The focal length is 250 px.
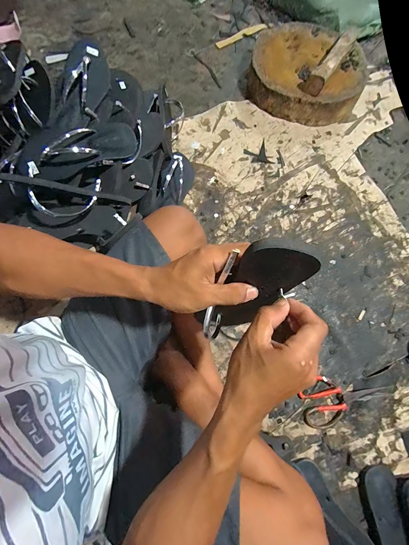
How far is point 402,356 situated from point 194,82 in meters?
1.035

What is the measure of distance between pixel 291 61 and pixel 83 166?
71.8 centimetres

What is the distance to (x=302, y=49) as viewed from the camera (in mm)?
820

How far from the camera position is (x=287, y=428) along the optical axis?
56.8cm

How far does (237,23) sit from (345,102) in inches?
21.20

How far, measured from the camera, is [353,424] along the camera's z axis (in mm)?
560

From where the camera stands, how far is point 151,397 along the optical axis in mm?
453

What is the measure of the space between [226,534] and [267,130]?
945 millimetres

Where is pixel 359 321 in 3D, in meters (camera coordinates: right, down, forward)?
(0.386, 0.122, 0.628)

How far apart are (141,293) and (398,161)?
2.943ft

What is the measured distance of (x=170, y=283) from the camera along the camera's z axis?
277mm

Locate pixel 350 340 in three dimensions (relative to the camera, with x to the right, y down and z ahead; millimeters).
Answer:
(359, 166, 618)

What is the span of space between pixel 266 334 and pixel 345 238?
22.16 inches

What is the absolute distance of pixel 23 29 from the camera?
95.7 cm

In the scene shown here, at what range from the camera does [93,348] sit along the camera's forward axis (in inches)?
16.70

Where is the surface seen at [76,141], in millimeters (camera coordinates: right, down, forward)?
(-274, -280, 551)

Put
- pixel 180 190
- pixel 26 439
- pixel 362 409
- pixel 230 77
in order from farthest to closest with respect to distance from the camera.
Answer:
pixel 230 77 > pixel 180 190 > pixel 362 409 > pixel 26 439

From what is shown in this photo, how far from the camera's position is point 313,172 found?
0.761 metres

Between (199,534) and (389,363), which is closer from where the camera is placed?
(199,534)

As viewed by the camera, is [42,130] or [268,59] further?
[268,59]

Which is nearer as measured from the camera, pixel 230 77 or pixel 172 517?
pixel 172 517

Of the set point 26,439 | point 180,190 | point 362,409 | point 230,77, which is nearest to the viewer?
point 26,439

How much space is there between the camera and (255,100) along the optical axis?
82.1cm
